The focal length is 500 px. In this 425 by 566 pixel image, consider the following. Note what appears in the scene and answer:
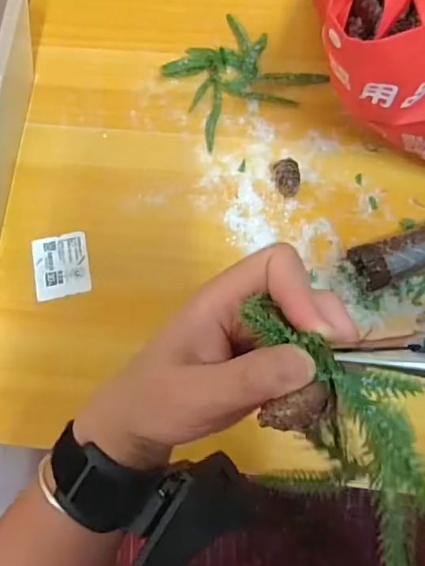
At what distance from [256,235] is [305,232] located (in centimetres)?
4.4

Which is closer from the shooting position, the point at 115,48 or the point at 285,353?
the point at 285,353

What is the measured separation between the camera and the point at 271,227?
0.454 meters

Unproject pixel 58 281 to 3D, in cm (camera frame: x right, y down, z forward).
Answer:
(-13.7, -0.1, 44.7)

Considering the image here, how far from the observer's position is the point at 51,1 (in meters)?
0.550

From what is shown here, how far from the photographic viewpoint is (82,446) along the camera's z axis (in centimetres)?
24.6

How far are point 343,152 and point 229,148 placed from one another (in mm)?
108

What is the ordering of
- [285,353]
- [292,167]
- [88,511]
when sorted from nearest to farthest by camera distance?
[285,353] → [88,511] → [292,167]

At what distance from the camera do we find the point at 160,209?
46.5 cm

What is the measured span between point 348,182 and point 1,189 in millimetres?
329

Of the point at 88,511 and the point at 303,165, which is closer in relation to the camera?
the point at 88,511

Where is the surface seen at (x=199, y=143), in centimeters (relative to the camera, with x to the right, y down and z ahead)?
(-1.2, -13.6, 48.3)

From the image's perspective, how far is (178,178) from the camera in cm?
47.3

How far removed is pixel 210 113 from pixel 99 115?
11.2 cm

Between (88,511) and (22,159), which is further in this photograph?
(22,159)

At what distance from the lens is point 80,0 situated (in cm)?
55.1

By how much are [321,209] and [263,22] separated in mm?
228

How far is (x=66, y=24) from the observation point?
54.0 cm

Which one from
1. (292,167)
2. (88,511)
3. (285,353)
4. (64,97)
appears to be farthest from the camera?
(64,97)

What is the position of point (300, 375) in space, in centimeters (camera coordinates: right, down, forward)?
(3.2, 3.3, 18.1)

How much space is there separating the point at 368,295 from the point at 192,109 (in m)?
0.248

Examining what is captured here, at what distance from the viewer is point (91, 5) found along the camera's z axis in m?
0.551

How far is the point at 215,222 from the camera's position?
1.498 feet
